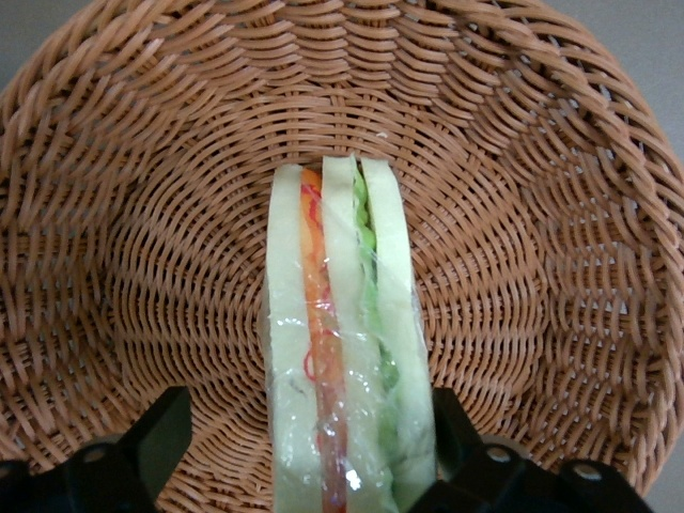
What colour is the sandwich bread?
The bread is a pale, creamy white with a slight green tint.

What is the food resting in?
It is resting in a woven wicker basket.

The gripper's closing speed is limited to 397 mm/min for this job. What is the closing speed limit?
397 mm/min

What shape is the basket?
The basket is round.

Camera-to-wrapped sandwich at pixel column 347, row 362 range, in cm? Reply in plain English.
Close to 12.4 cm.

